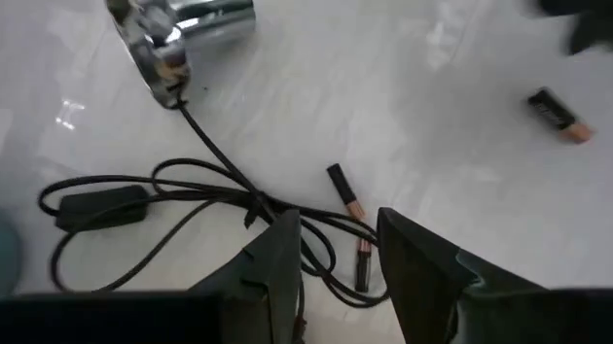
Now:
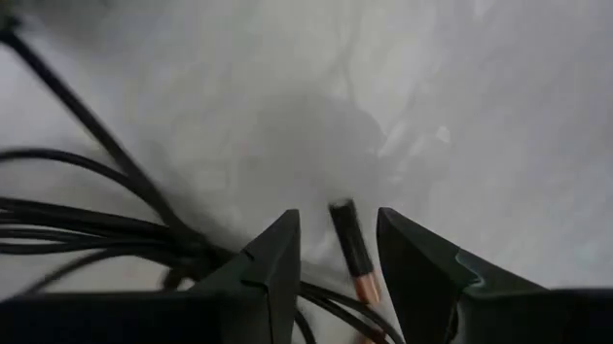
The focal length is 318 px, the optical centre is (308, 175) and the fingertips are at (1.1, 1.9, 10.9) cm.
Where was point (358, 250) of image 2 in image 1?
[346, 187]
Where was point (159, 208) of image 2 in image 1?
[241, 182]
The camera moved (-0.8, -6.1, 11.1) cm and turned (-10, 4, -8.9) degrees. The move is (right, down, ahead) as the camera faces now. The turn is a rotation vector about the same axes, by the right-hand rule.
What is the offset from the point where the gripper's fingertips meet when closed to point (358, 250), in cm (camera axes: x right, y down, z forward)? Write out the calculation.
Match in image 1: (346, 187)
Lens distortion: small
Corrected for the turn = (346, 187) rotated by (10, -4, 8.9) degrees = (326, 136)
Parallax in y = 136 - 250 = -114 px
Pixels from centre = 136 - 175 = -39 px
Depth = (focal length * move down - pixels from centre * move ahead) / parallax = (318 * (-6.1) - (-39) * 11.1) / (-114) = (-1939.8 - (-432.9)) / (-114) = -1506.9 / (-114) = 13.2 cm
Right of the camera = (x - centre x) * depth / focal length = (358 - 308) * 13.2 / 318 = 2.1 cm
Down from the camera = (y - centre y) * depth / focal length = (250 - 175) * 13.2 / 318 = 3.1 cm
Offset = (right, down, depth) - fingertips = (2.1, 3.1, 13.2) - (1.1, 1.9, 10.9) = (1.0, 1.2, 2.3) cm
Between the fingers? no
